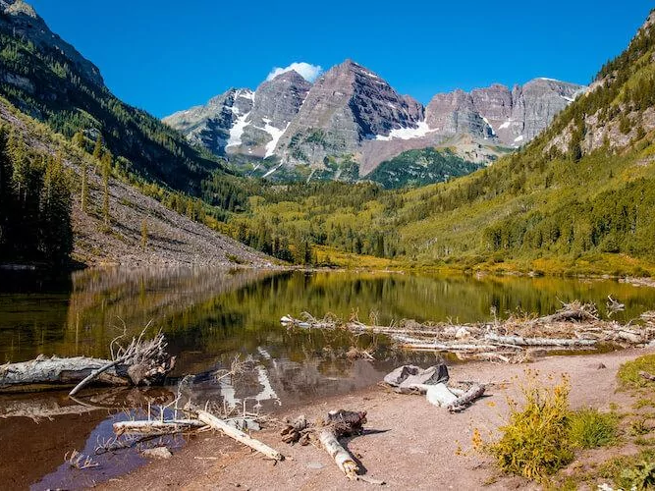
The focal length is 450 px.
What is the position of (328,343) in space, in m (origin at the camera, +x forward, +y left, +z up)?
(39.56, -0.10, -8.55)

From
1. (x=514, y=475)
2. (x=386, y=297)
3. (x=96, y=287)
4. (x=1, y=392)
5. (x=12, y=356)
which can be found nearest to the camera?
(x=514, y=475)

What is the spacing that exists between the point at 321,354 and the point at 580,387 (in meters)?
18.3

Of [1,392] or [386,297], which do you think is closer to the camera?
[1,392]

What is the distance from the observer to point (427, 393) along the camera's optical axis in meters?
22.6

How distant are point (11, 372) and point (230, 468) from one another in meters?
13.3

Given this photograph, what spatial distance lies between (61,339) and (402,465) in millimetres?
28934

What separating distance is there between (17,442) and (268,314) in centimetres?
3720

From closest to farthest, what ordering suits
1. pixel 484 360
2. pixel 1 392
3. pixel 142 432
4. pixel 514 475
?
pixel 514 475
pixel 142 432
pixel 1 392
pixel 484 360

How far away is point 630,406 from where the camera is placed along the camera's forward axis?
1720 cm

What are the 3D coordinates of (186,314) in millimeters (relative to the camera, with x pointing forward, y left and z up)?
(49218, 15245, -7512)

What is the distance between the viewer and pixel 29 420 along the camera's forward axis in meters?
18.8

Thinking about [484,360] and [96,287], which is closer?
[484,360]

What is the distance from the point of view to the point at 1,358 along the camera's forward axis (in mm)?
27118

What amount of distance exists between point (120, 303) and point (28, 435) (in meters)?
37.0

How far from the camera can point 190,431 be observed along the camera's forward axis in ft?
60.0

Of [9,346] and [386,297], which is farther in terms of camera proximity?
[386,297]

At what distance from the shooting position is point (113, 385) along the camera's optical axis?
77.4ft

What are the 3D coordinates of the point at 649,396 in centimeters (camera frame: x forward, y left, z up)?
(1806, -1295, -607)

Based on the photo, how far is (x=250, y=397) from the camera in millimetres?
24070

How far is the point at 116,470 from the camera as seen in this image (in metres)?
15.1

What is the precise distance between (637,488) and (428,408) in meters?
11.9

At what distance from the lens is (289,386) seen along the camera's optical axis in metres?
26.7
